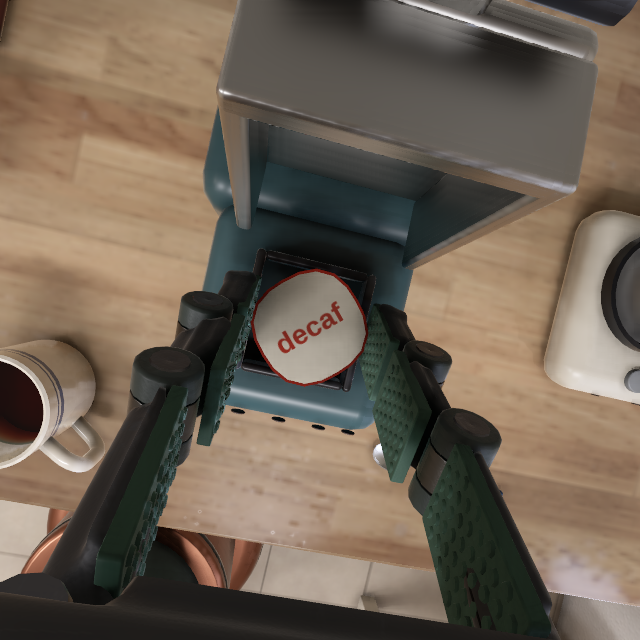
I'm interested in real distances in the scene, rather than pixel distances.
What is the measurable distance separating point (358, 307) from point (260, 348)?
40mm

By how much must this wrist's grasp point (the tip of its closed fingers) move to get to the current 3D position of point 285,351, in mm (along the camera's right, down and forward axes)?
(-10, 5, 12)

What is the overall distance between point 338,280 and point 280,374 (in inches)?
1.65

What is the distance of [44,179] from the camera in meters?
0.395

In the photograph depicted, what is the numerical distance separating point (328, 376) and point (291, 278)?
0.131 ft

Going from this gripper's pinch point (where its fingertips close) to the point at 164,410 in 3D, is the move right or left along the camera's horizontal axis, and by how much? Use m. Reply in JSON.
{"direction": "left", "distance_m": 0.028}

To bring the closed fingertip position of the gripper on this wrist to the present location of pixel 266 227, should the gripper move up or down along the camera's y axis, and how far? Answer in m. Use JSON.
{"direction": "up", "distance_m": 0.050}

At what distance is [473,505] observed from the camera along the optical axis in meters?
0.096

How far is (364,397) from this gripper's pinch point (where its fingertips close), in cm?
7.2

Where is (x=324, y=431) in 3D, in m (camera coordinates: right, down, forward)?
(0.004, 0.101, 0.434)

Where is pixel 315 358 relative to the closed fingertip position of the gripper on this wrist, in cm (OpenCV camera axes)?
(0.1, 0.7, 1.4)

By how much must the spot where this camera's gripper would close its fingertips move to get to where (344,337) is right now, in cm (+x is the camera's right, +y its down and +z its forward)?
(1.2, -0.1, 1.4)

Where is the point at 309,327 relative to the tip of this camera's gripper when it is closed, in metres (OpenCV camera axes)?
(-0.001, -0.004, 0.013)

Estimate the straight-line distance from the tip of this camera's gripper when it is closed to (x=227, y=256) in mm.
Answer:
73

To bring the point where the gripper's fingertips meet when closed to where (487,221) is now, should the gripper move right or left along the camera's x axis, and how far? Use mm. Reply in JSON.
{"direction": "right", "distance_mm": 45}

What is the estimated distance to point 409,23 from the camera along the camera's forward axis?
0.297 ft

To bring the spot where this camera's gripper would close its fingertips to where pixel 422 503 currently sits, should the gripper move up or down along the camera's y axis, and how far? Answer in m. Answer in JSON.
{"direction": "down", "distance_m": 0.039}

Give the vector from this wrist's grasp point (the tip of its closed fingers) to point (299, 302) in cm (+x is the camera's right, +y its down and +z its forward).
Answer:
(-0.5, -1.4, 1.2)

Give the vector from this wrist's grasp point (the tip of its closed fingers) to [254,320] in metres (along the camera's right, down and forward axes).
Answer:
(-0.022, -0.007, 0.010)

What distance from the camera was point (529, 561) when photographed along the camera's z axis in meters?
0.083
